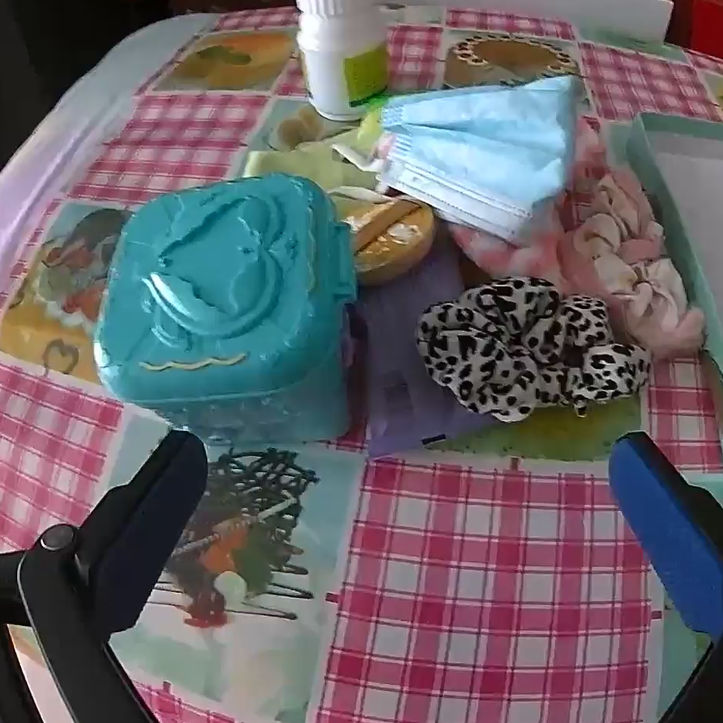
Please check if the leopard-print scrunchie's width goes beyond 2 centimetres. -> Yep
Need depth of the teal tin from the camera. (Unit: centimetres) Roughly is fine. Don't use digits. -> Thirteen centimetres
